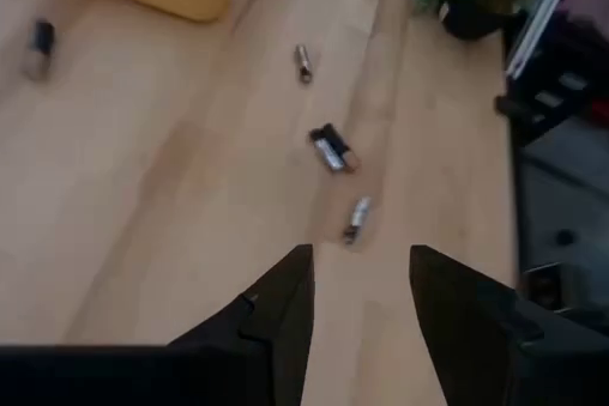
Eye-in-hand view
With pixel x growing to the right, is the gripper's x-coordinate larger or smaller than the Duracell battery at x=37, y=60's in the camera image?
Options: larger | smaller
larger
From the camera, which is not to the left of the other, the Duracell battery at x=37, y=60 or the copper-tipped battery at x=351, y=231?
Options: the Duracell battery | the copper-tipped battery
the copper-tipped battery
